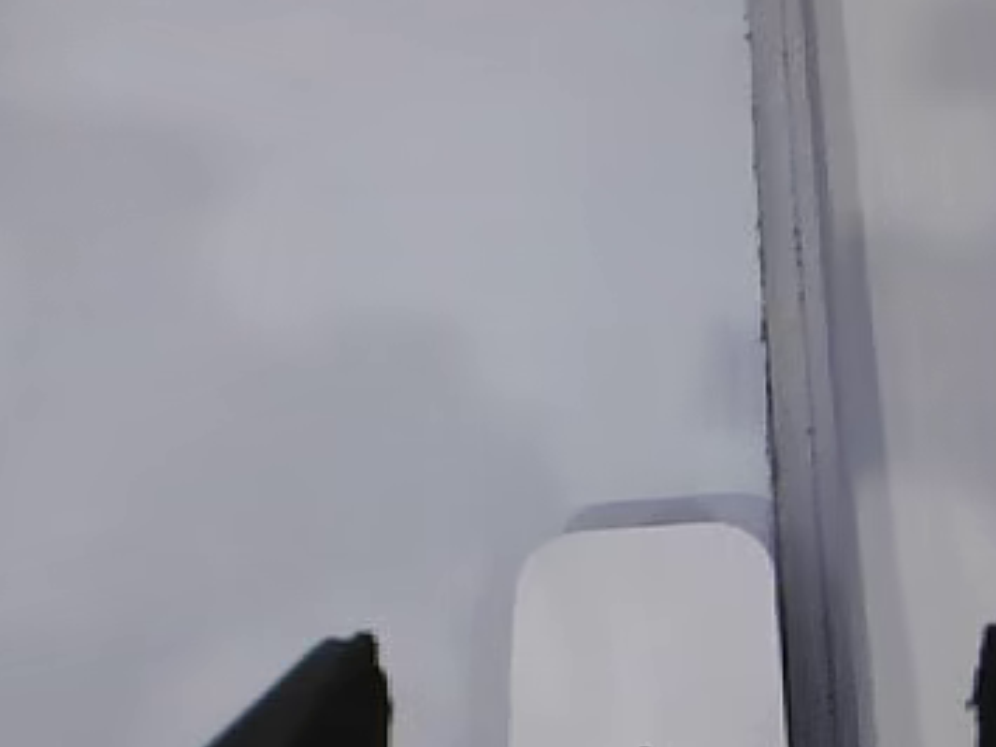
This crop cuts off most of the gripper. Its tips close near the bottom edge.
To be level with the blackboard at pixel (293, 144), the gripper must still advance thirty-three centimetres.
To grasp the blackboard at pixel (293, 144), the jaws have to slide left.
